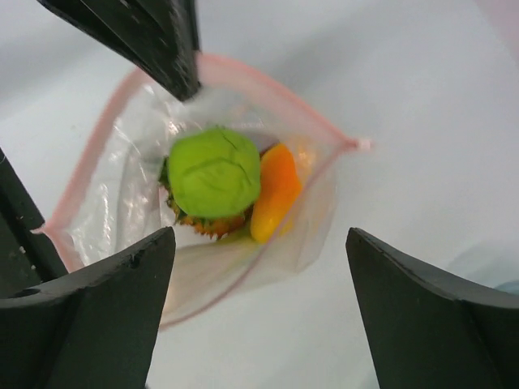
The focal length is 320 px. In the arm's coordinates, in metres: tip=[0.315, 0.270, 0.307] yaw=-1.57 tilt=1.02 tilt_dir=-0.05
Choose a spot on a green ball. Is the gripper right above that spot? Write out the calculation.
Green ball: pixel (215, 171)
Where the gripper would land: (246, 236)
Error right in the image ≈ -0.026 m
Error up in the image ≈ 0.041 m
Image right, in the arm's axes = (cos(yaw), sin(yaw)) = (cos(-1.57), sin(-1.57)) = (0.001, -1.000)
Image up, in the arm's axes = (-sin(yaw), cos(yaw)) = (1.000, 0.001)
Move = error right · image right + error up · image up = -0.026 · (0.001, -1.000) + 0.041 · (1.000, 0.001) = (0.041, 0.026) m
Target = tip + move = (0.315, 0.270) + (0.041, 0.026) = (0.356, 0.296) m
Distance to move = √(0.041² + 0.026²) = 0.049 m
Lined up (within 0.02 m)? 0.049 ≥ 0.02, so no
